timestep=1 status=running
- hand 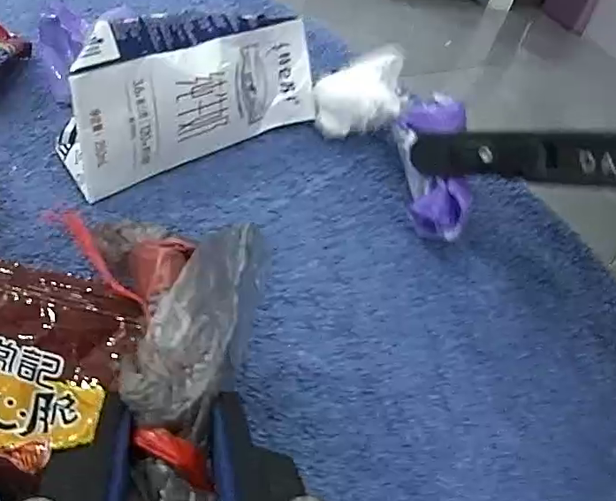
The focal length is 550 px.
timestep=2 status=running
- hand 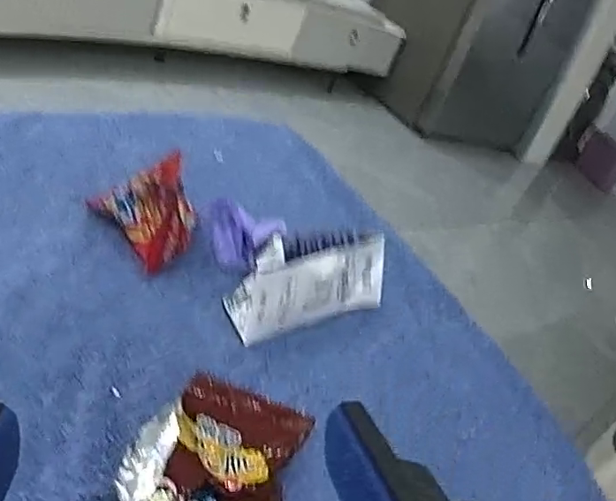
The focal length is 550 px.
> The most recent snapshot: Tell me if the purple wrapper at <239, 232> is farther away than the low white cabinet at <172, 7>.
nope
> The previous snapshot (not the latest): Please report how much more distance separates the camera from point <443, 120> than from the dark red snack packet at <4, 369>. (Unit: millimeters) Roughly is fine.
110mm
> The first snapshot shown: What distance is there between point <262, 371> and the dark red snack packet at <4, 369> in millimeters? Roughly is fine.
85mm
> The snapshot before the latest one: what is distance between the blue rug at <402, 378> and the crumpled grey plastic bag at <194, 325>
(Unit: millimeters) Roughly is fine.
105mm
